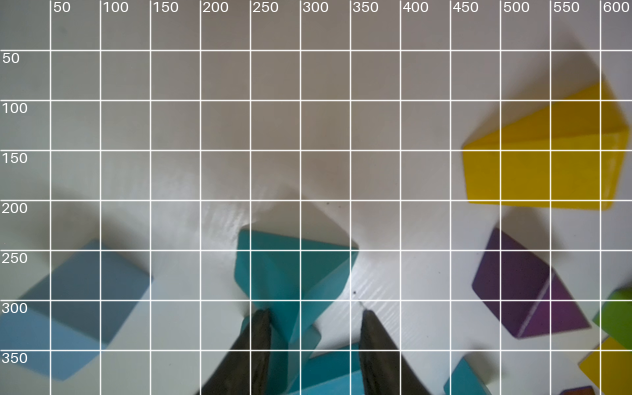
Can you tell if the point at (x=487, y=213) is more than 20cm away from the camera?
No.

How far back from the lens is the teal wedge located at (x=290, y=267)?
Seen from the camera, the teal wedge located at (x=290, y=267) lies at a depth of 8.9cm.

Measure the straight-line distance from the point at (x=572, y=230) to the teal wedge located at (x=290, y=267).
The Euclidean distance from the point at (x=572, y=230) to the teal wedge located at (x=290, y=267) measures 15.3cm.

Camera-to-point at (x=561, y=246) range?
Along the camera's viewing axis, the point at (x=561, y=246) is 12.4cm out.

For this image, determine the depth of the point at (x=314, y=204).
In camera coordinates, the point at (x=314, y=204) has a depth of 9.7cm.

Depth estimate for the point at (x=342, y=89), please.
From the lens, the point at (x=342, y=89) is about 7.8cm away.

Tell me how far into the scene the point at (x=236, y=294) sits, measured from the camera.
The range from the camera to the point at (x=236, y=294) is 11.4cm.

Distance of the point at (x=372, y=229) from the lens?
The distance between the camera and the point at (x=372, y=229) comes out to 10.6cm.

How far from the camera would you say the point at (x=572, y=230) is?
From where the picture was taken, the point at (x=572, y=230) is about 11.9cm away.

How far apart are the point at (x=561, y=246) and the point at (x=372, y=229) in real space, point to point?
As the crow flies, the point at (x=561, y=246) to the point at (x=372, y=229) is 11.3cm.

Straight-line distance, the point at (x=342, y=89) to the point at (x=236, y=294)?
The direct distance between the point at (x=342, y=89) and the point at (x=236, y=294) works out to 10.3cm.

